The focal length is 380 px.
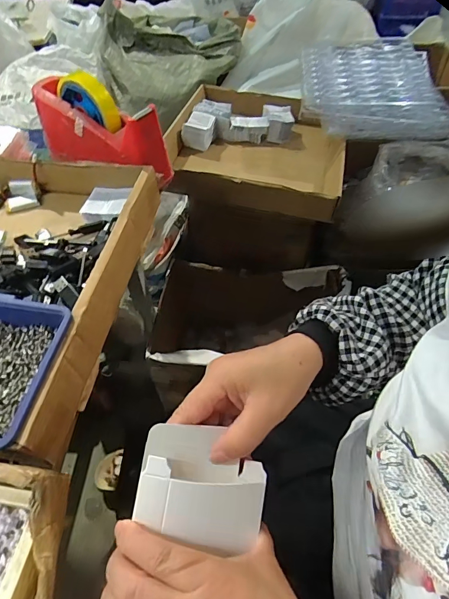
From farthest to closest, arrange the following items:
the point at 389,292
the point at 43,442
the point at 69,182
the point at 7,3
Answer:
the point at 7,3 > the point at 69,182 > the point at 389,292 > the point at 43,442

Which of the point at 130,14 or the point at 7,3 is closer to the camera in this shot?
the point at 130,14

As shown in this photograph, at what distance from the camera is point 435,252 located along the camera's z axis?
95.0 cm

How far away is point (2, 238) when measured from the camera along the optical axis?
448 millimetres

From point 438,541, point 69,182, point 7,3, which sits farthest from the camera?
point 7,3

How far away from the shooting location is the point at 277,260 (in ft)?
3.345

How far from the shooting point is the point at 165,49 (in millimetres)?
1300

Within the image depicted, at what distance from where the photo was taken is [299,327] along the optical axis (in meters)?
0.341

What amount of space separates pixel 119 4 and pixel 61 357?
1665mm

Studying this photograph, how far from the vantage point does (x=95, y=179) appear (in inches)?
19.73

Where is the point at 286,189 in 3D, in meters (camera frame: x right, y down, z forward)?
(0.112, -0.198, 0.681)

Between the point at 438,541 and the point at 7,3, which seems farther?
the point at 7,3

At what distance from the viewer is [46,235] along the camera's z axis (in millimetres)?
450

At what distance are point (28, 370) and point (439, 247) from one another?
0.936m

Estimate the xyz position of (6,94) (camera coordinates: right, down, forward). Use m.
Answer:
(-0.686, -0.645, 1.167)

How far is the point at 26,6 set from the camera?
203.5 cm

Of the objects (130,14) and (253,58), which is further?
(130,14)

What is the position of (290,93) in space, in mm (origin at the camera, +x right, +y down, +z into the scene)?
(231, -724, 1316)

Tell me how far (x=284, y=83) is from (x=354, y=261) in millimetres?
722

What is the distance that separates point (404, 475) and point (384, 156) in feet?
2.449

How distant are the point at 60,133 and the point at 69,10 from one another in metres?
1.479

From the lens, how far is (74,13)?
5.080ft

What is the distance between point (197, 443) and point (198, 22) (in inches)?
61.12
